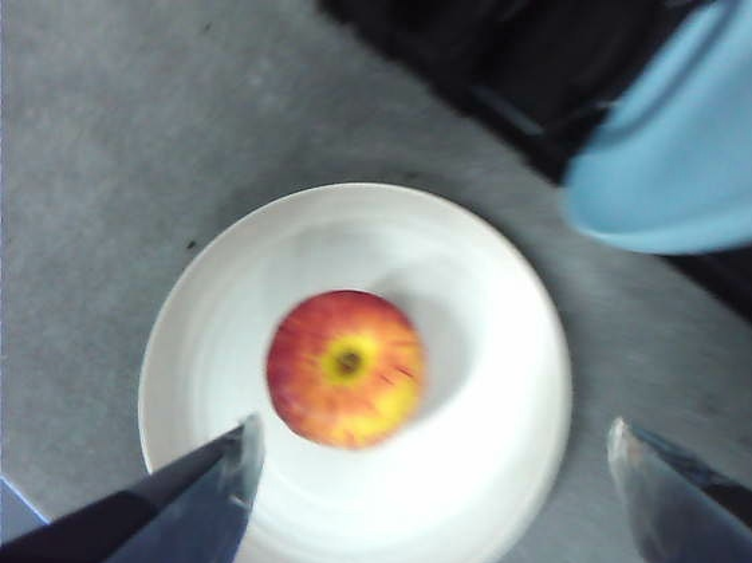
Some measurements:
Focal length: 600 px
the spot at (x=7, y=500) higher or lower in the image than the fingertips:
lower
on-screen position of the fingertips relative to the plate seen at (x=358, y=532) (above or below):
above
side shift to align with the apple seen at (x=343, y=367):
left 1.5 in
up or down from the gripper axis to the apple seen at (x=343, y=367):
down
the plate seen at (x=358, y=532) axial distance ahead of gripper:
4.6 in
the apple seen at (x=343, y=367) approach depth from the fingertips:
4.0 in
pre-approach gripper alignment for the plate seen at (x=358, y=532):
left 1.5 in and down 5.0 in
